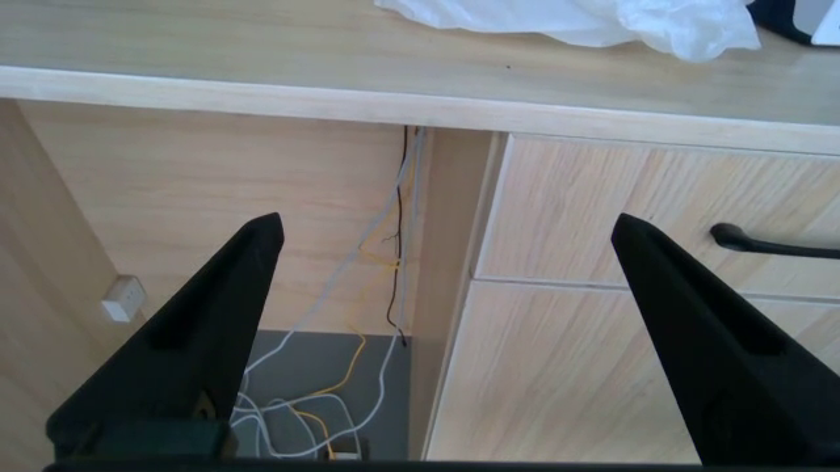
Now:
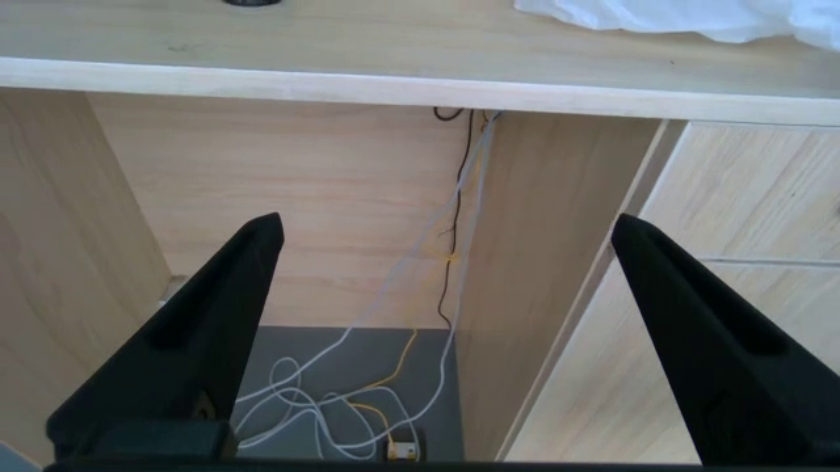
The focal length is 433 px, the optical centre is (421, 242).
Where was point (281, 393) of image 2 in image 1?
hidden
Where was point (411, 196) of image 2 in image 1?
[352, 199]
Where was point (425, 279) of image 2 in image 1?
[375, 285]
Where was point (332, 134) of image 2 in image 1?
[265, 134]
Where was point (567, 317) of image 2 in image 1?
[451, 339]
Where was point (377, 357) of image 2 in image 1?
[327, 363]
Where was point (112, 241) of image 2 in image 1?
[38, 239]
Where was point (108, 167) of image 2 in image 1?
[32, 162]
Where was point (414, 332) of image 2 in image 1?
[362, 338]
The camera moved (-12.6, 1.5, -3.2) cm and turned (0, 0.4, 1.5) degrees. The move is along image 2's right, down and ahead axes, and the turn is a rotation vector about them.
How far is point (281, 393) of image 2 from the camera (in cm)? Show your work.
Same point in image 1: hidden, so can't triangulate
Estimated depth: about 109.4 cm
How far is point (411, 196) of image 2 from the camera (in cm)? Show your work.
Same point in image 1: (352, 199)
Lens distortion: small
Corrected for the turn = (352, 199) rotated by (0, -0.4, -1.5) degrees = (348, 201)
Disparity in x = 348 - 411 = -63 px
Pixels from centre = 348 - 421 = -73 px
Depth = (focal length * move right - pixels from centre * move ahead) / disparity = (433 * (-12.6) - (-73) * (-3.2)) / (-63) = (-5455.8 - 233.6) / (-63) = -5689.4 / (-63) = 90.3 cm
